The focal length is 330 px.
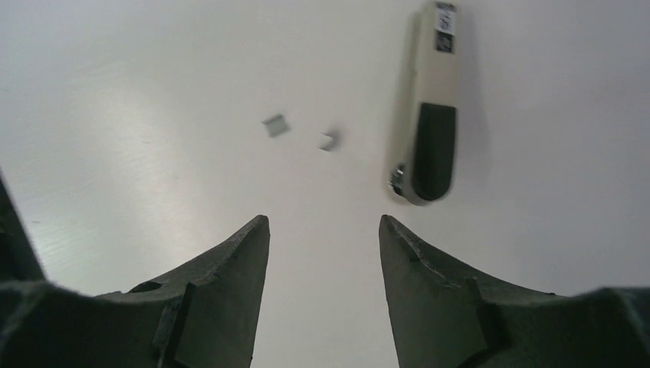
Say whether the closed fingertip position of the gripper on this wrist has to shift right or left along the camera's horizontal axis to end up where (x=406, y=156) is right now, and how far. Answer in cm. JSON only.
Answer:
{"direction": "right", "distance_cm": 5.5}

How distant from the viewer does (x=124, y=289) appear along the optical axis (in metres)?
0.28

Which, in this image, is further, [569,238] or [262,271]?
[569,238]

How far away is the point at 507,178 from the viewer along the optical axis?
275mm

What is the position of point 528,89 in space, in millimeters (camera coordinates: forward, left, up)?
(270, -166, 78)

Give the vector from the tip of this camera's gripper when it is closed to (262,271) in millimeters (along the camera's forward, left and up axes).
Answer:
(-19, 24, -18)

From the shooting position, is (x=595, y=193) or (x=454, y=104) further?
(x=595, y=193)

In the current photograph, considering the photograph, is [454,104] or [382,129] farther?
[382,129]

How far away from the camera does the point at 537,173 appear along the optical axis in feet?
0.90

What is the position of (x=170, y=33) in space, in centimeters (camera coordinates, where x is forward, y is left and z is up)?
(26.3, 12.7, 12.1)

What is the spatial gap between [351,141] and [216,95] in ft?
0.38

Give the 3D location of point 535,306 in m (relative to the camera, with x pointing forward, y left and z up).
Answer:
(0.042, -0.027, -0.016)

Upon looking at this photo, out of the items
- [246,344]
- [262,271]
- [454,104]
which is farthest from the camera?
[454,104]

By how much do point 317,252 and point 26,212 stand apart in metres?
0.25

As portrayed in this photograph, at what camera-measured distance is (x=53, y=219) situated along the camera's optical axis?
273 mm

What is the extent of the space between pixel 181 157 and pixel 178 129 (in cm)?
2.3

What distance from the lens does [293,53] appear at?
0.870ft

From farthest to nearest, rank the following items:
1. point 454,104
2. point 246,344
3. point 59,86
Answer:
point 59,86, point 454,104, point 246,344

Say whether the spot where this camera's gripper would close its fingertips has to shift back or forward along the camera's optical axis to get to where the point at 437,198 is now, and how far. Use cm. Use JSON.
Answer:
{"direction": "forward", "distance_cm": 6.1}

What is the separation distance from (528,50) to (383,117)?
131mm

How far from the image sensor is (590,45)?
26.8cm

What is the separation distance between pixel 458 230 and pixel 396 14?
0.607ft

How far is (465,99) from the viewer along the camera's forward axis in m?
0.27

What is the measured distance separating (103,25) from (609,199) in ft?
1.45

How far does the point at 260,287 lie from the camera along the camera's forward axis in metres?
0.13

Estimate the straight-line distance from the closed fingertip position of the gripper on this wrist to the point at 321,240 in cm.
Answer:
13.1

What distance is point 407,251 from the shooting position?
101mm
